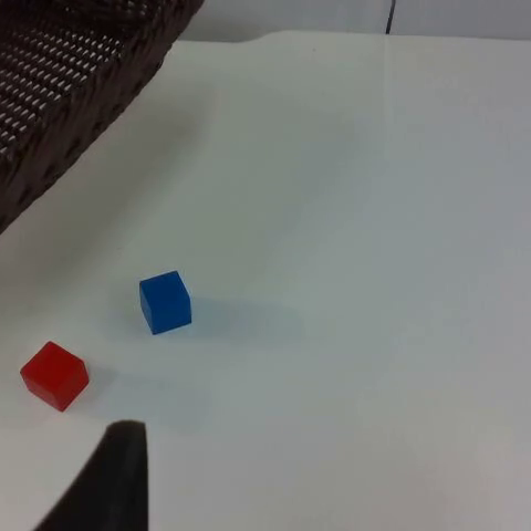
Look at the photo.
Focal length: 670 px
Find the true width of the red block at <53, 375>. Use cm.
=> about 3.9 centimetres
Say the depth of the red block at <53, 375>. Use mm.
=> about 430 millimetres
